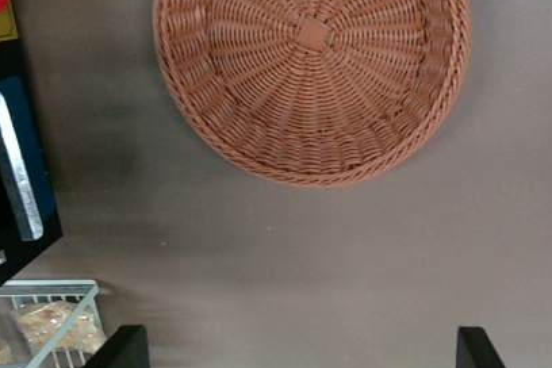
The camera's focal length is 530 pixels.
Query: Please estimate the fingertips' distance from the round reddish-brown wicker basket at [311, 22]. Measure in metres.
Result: 0.402 metres
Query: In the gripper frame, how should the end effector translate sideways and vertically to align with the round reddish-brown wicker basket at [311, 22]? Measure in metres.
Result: 0.019 metres left / 0.133 metres up
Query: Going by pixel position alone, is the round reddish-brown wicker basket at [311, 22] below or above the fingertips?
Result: above
